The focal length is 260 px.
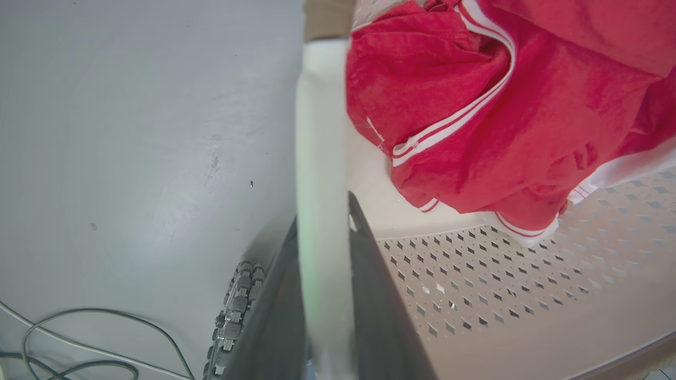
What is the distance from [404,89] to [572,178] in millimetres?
147

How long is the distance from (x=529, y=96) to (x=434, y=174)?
0.083m

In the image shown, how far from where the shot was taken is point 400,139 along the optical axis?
21.0 cm

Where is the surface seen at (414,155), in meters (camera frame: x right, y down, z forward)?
(0.063, -0.021, 0.210)

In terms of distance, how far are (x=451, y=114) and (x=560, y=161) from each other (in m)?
0.089

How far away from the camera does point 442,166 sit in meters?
0.208

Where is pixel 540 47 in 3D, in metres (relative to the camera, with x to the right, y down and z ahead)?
(0.134, -0.089, 0.165)

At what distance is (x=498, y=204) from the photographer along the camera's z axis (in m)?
0.213

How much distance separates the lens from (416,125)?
202mm

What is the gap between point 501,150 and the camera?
0.181 m

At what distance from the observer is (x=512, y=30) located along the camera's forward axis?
0.165m

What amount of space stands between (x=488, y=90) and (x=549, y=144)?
0.057 metres

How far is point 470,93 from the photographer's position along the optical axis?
0.188 meters

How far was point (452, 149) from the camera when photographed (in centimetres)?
20.5

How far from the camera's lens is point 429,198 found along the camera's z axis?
0.226 m

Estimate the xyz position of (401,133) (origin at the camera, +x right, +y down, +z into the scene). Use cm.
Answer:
(5.2, -3.9, 20.7)

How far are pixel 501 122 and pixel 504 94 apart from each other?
22 mm

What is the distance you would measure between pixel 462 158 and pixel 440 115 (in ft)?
0.128
